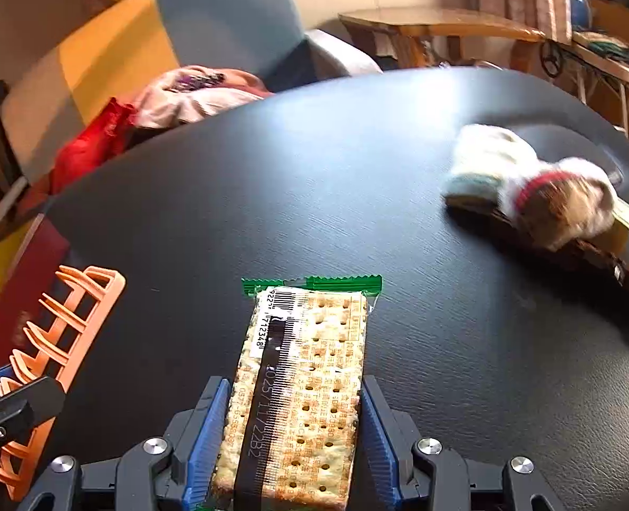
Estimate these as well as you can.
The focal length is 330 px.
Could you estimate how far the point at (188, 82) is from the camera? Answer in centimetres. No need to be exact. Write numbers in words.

Sixty-four centimetres

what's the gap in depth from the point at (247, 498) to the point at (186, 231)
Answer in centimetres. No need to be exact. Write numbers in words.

Eighteen centimetres

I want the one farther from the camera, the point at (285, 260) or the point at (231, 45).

The point at (231, 45)

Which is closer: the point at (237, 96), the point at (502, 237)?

The point at (502, 237)

